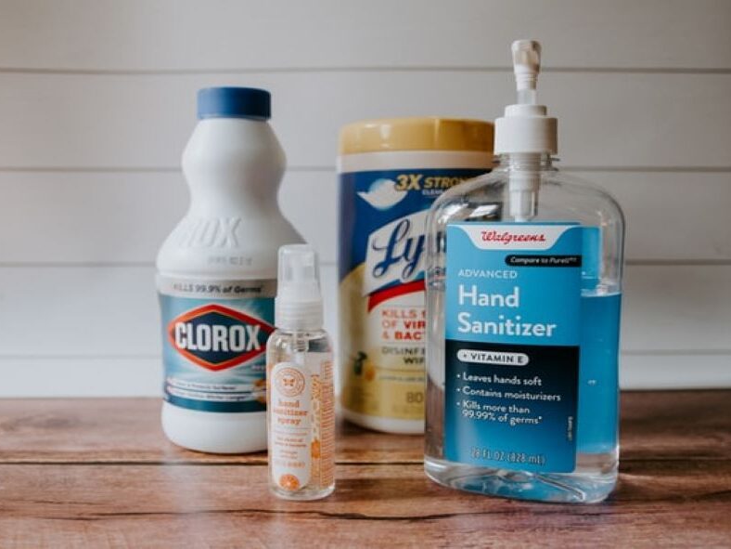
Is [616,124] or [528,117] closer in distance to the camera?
[528,117]

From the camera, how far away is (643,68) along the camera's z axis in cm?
79

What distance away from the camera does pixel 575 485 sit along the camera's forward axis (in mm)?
520

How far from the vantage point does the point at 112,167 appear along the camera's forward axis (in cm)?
80

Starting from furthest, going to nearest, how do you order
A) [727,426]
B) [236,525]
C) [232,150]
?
[727,426] → [232,150] → [236,525]

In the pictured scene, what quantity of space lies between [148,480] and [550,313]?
31 cm

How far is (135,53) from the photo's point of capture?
79cm

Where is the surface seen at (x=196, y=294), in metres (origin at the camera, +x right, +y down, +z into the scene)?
(-0.13, 0.01, 0.58)

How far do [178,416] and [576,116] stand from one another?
50cm

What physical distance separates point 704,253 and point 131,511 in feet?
2.08

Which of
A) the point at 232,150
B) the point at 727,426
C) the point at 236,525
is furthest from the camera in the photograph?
the point at 727,426

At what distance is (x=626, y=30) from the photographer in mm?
785

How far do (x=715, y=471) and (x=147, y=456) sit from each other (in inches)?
17.4

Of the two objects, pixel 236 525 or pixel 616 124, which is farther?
pixel 616 124

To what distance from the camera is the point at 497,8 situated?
779 millimetres

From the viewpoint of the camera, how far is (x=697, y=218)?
0.82 metres

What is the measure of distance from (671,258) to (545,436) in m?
0.39

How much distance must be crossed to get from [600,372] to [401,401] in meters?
0.19

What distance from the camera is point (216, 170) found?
59cm

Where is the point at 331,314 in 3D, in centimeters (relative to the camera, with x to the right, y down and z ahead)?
(-4, 4, 83)

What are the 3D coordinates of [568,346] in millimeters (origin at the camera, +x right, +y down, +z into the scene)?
(135, 48, 509)

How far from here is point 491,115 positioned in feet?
2.59
